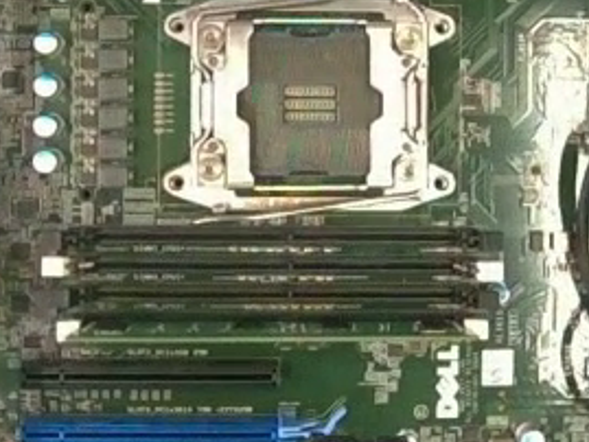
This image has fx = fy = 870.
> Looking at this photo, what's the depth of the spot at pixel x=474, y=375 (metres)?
0.317 metres
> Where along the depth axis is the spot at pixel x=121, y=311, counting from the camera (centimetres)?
31.3 centimetres
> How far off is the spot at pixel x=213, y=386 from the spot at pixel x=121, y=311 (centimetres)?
4.3 centimetres
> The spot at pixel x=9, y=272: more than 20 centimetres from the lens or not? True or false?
true
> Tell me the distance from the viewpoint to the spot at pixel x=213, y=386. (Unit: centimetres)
31.7 centimetres
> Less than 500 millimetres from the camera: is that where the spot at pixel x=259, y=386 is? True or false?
true
